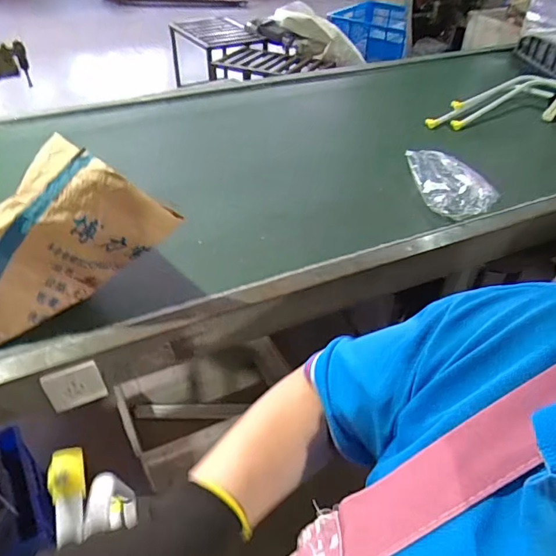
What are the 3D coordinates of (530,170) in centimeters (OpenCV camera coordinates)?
(80.2, -34.2, 147.8)

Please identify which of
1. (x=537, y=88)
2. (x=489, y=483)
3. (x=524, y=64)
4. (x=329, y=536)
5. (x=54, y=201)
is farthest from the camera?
(x=524, y=64)

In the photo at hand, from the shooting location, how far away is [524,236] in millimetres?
1133

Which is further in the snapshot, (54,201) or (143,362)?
(143,362)

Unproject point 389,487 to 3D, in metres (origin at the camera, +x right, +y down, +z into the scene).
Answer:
(0.059, 0.110, 0.245)

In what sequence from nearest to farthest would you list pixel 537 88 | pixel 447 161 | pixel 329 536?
pixel 329 536 < pixel 447 161 < pixel 537 88

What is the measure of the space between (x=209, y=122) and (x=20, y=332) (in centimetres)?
109.5

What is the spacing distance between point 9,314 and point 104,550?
2.076 feet

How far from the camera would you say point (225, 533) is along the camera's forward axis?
1.012 feet

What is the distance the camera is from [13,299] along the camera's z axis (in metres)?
0.80

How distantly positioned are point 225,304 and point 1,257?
387 millimetres

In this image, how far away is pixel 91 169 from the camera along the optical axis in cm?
76.4

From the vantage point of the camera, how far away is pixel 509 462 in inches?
8.40

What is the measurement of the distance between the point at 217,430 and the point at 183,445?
4.23 inches

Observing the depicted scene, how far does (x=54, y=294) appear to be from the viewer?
839mm

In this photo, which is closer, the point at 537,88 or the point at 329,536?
the point at 329,536

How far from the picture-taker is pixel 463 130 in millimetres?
1531

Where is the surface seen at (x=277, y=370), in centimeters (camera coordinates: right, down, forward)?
(-0.3, 31.5, 159.1)

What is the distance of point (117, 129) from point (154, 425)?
41.69 inches

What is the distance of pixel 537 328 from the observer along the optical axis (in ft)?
0.79

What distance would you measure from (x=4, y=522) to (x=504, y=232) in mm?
1377

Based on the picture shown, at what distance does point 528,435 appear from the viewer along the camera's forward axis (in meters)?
0.21
